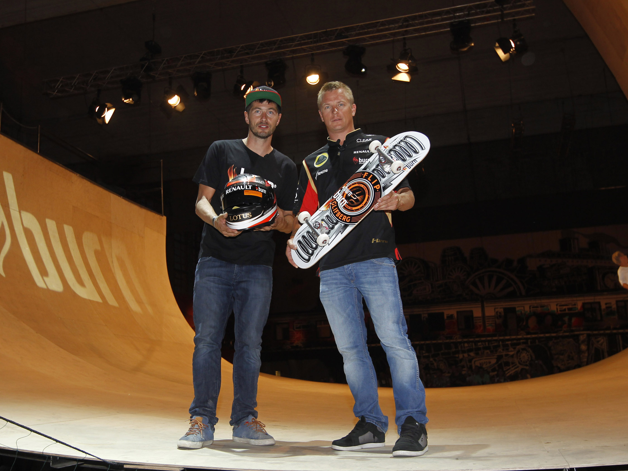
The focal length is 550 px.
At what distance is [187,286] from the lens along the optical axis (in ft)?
46.4

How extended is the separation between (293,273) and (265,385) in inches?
330

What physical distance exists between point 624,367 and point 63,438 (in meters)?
5.27

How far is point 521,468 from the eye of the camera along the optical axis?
1317 mm

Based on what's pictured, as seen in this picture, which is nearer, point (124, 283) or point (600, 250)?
point (124, 283)

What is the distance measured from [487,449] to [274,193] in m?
1.17

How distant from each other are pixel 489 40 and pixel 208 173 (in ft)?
30.3

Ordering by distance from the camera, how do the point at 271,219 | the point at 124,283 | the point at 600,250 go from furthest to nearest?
1. the point at 600,250
2. the point at 124,283
3. the point at 271,219

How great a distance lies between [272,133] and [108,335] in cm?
440

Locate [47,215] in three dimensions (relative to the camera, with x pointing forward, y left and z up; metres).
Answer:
(6.33, 3.09, 0.23)

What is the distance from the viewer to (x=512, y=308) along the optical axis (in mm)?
12021

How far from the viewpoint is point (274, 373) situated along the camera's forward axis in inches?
518

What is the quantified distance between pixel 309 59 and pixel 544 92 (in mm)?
5201

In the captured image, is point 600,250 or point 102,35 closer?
point 102,35

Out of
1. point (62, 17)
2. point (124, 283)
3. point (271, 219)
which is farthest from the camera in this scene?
point (62, 17)

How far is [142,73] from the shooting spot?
338 inches

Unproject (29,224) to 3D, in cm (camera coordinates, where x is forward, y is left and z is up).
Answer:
(596, 311, 12)

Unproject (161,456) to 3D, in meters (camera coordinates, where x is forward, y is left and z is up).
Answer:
(1.71, 0.48, -0.69)

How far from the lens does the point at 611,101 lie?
12.0 meters

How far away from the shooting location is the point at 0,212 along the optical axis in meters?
5.58

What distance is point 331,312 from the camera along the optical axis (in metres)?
2.00

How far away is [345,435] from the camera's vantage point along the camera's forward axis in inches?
80.7
